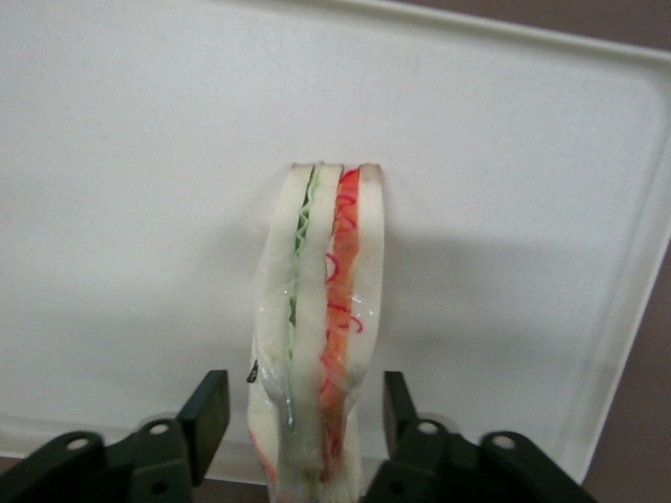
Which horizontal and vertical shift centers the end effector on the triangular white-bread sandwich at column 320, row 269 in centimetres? right: 0.5 cm, up: 4.7 cm
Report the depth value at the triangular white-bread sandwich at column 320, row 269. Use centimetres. around 16.2 cm
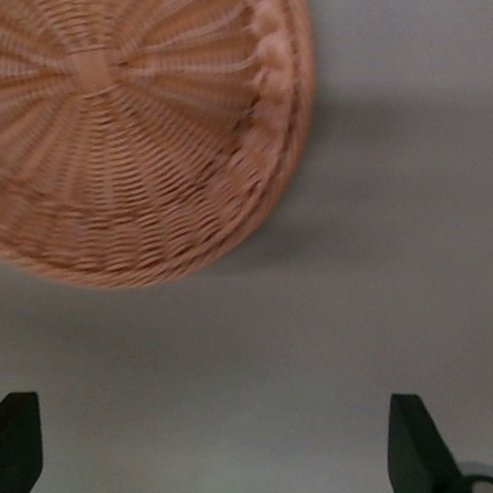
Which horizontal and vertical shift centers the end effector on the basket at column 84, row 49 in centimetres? left: 10.8 cm, up: 12.0 cm
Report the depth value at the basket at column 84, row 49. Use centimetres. around 40.1 cm
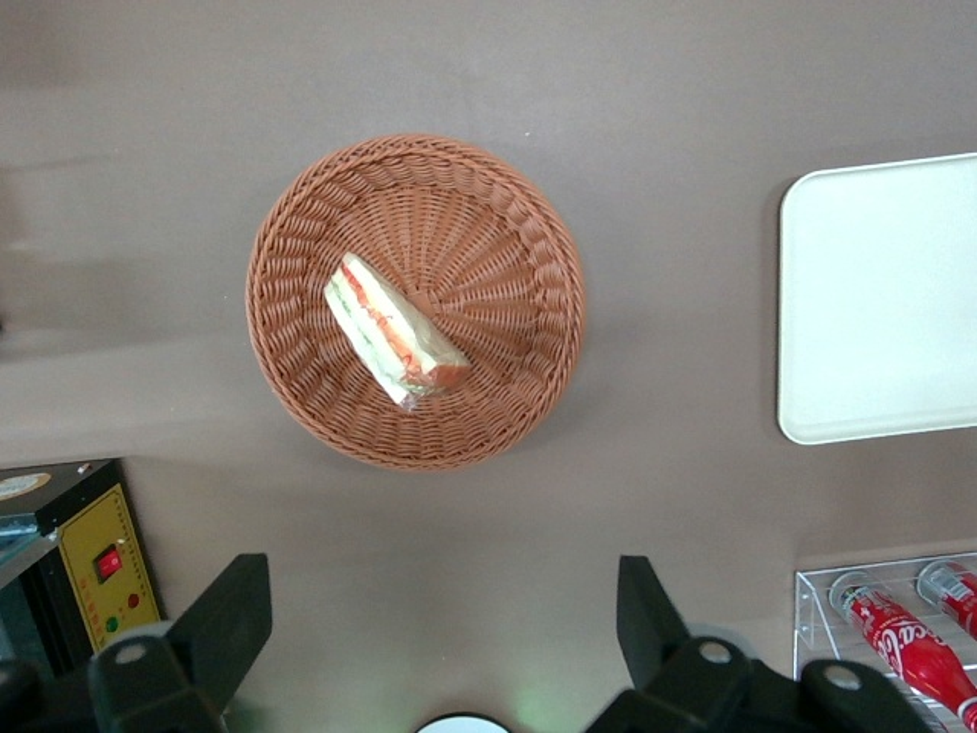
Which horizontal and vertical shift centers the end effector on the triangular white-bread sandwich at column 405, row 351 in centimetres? left: 5.4 cm, up: 2.0 cm
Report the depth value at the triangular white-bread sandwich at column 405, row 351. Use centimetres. around 45.8 cm
